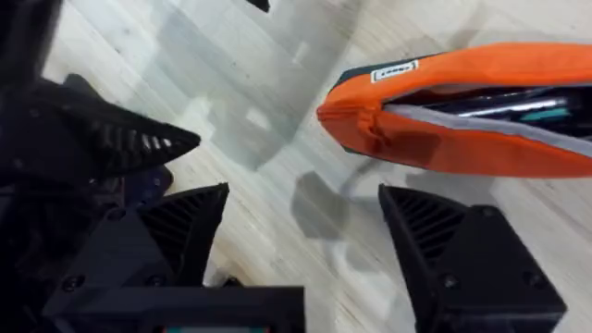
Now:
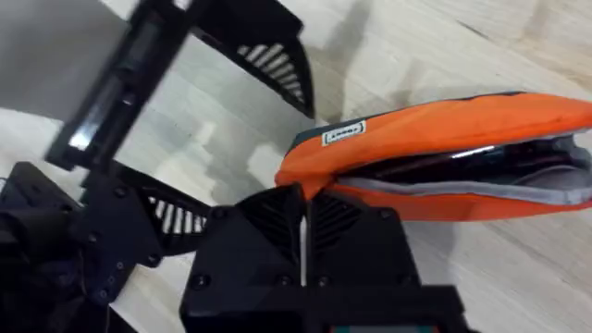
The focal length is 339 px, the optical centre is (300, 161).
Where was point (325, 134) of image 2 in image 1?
[374, 72]
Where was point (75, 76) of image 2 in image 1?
out of view
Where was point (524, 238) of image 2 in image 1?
[566, 205]
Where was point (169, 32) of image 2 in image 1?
out of view
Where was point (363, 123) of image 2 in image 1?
[415, 62]
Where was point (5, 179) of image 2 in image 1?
hidden
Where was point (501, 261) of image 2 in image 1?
[536, 225]
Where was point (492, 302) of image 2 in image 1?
hidden
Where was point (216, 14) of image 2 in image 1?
out of view
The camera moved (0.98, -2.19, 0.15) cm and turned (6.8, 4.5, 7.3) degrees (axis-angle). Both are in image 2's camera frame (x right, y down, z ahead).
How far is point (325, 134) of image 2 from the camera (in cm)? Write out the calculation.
In image 1: (374, 72)
Lens distortion: small
Corrected for the turn = (374, 72) rotated by (-6.8, -4.5, -7.3) degrees = (336, 108)
Disparity in y = 108 - 134 = -26 px
Pixels from centre = 108 - 161 = -53 px
Depth = (focal length · move down - pixels from centre · move ahead) / disparity = (339 · (-2.19) - (-53) · 0.15) / (-26) = (-742.41 - (-7.95)) / (-26) = -734.46 / (-26) = 28.2 cm
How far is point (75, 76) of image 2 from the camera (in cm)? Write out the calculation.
In image 1: out of view, so can't triangulate
Depth by eye ≈ 14.5 cm
